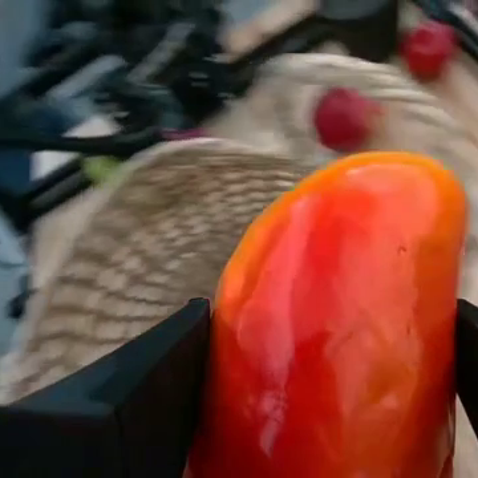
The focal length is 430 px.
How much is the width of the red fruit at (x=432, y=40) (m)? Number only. 0.057
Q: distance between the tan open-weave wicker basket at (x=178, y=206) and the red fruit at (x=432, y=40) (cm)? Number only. 36.2
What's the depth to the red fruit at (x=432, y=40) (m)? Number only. 0.515
